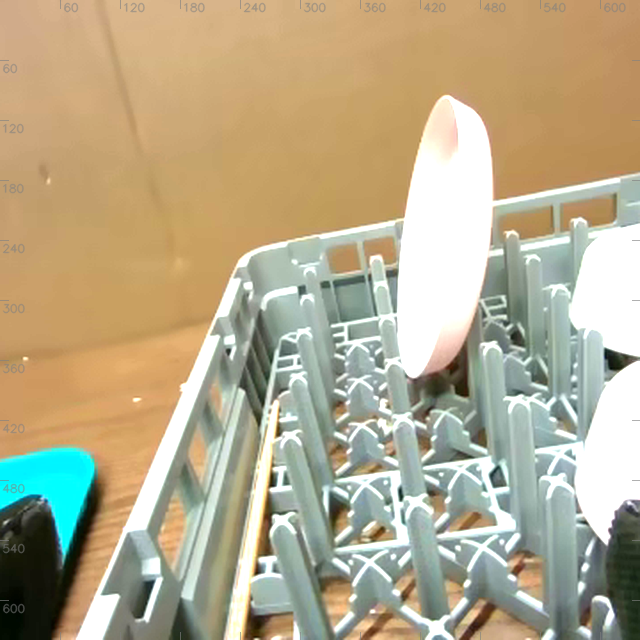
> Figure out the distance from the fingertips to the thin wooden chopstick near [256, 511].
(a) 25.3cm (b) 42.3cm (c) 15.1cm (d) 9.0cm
a
